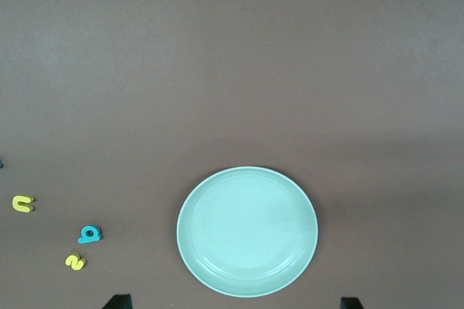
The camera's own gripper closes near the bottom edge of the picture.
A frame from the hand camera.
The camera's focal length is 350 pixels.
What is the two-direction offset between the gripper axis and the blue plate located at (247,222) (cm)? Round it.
Left: 1 centimetre, down: 5 centimetres.
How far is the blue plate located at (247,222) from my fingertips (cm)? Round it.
About 35 centimetres.
